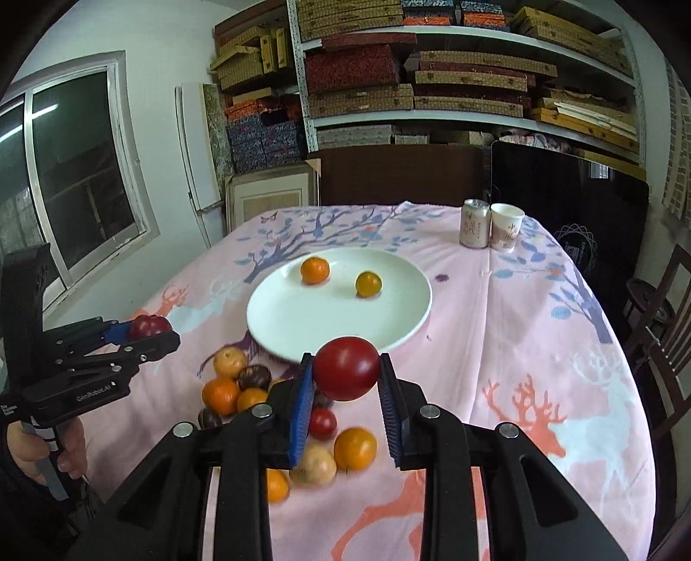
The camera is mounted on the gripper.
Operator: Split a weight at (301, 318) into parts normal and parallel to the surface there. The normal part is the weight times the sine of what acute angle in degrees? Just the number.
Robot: 89
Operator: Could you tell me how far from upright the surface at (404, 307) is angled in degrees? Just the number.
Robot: 64
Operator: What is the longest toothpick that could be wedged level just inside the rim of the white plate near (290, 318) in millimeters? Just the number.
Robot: 244
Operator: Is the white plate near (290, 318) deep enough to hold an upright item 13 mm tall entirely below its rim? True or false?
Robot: True.
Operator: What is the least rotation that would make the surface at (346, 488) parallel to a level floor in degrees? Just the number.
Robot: 0
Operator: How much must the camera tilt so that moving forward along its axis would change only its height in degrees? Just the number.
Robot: 57
